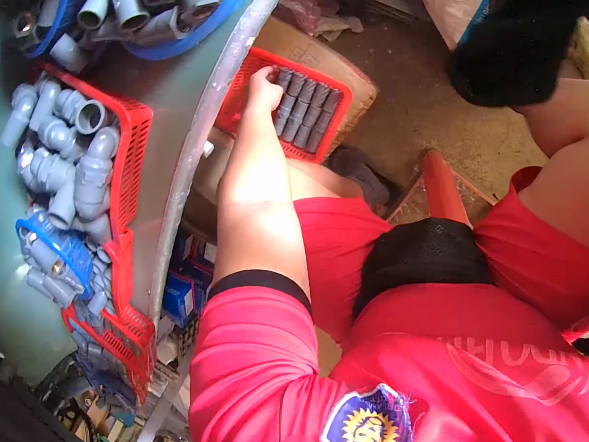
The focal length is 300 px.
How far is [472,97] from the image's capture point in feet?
2.397

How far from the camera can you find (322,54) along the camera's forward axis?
59.7 cm

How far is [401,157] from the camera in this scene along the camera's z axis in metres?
0.819

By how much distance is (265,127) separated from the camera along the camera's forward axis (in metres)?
0.475

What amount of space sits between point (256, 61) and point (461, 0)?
0.670m

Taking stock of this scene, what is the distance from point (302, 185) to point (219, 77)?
10.65 inches

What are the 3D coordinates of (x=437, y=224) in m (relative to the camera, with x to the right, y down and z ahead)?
(0.183, 0.003, 0.355)

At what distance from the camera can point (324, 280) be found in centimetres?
42.2

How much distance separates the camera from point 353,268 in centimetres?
42.6

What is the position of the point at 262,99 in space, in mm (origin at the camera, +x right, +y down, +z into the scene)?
(-64, -221, 513)

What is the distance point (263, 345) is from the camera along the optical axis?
20.0 centimetres

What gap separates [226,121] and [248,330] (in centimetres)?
58.1

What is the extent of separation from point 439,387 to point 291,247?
20.3 centimetres

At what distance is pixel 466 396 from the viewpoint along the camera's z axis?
5.84 inches

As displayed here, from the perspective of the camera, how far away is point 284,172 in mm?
421

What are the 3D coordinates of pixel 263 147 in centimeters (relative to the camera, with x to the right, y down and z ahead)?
(-4.7, -10.7, 43.0)
